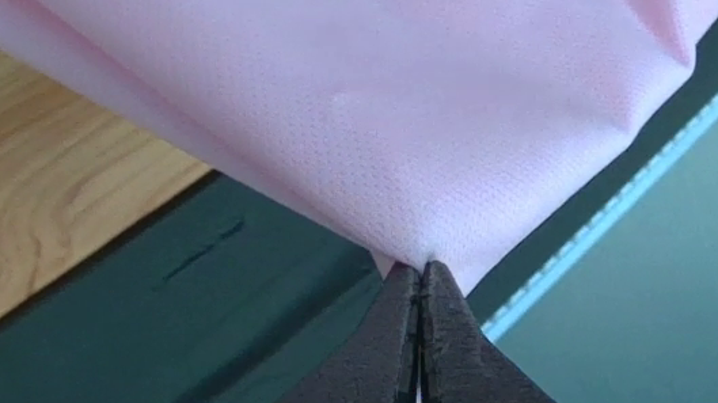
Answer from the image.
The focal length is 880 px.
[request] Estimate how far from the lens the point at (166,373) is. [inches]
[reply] 10.7 inches.
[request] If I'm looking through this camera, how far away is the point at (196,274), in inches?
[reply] 10.6 inches.
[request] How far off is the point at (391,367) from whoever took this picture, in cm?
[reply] 9.4 centimeters.
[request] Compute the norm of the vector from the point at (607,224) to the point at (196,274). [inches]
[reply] 7.7 inches.
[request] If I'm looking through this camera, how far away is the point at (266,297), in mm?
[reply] 287 millimeters.
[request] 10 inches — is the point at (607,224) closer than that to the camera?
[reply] Nope.
